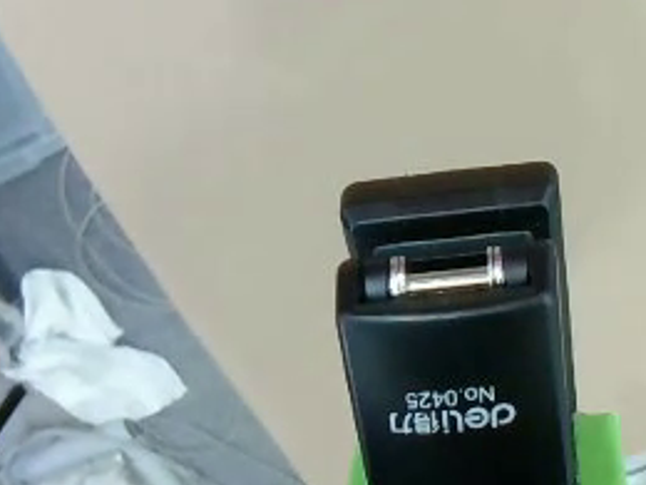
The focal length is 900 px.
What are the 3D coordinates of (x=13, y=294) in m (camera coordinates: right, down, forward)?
(-0.584, 0.098, 1.634)

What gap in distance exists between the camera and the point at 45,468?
1.825 meters

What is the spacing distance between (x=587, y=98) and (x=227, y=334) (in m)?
0.213

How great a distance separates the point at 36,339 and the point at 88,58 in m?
1.314

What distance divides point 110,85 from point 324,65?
3.92 inches

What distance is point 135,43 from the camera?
0.389m

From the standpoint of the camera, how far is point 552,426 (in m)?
0.110

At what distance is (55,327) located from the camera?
160.9 cm

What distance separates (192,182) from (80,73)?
0.073 m

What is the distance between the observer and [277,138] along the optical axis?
0.401 meters

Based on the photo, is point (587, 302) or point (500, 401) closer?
point (500, 401)

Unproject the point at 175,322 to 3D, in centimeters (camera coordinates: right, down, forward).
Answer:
(-26.6, 14.1, 159.9)

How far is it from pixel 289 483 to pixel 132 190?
1406 millimetres

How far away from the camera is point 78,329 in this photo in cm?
160.9

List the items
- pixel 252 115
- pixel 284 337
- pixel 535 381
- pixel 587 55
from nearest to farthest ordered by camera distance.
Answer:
1. pixel 535 381
2. pixel 587 55
3. pixel 252 115
4. pixel 284 337

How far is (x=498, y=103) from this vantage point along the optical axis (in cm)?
37.6

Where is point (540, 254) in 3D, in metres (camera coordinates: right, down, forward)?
(0.027, 0.002, 0.111)

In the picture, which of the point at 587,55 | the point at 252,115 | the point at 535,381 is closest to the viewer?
the point at 535,381

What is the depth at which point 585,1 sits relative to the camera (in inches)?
13.74

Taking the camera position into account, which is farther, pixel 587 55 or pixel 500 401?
pixel 587 55

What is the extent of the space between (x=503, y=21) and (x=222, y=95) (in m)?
0.126

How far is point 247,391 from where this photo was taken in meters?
0.473
